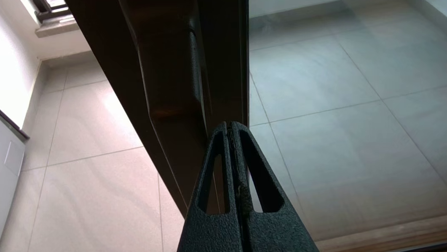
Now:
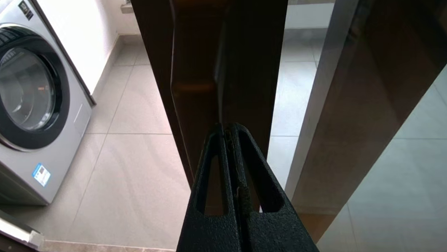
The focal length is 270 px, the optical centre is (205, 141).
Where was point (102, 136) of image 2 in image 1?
[41, 170]
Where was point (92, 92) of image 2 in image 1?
[21, 126]
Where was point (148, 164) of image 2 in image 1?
[95, 189]
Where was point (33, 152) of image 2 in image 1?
out of view
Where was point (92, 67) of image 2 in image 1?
[14, 100]
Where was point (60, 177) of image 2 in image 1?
[0, 225]
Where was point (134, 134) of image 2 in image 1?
[75, 161]
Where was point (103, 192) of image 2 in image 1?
[52, 229]
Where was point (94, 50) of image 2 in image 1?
[14, 82]
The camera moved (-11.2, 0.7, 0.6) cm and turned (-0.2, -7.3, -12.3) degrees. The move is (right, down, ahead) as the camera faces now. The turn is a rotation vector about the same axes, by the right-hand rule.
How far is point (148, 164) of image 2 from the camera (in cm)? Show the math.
Match in image 1: (95, 189)
Lens distortion: small
Corrected for the turn = (95, 189) rotated by (0.2, 7.3, 12.3) degrees = (126, 166)
Parallax in x = 126 − 148 = -22 px
Pixels from centre = 126 − 205 = -79 px
Depth = (focal length × move right − pixels from centre × move ahead) / parallax = (270 × (-11.2) − (-79) × 0.6) / (-22) = (-3024 − (-47.4)) / (-22) = -2976.6 / (-22) = 135.3 cm
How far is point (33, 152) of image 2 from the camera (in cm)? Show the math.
Match in image 1: out of view, so can't triangulate
Estimated depth ≈ 109.7 cm
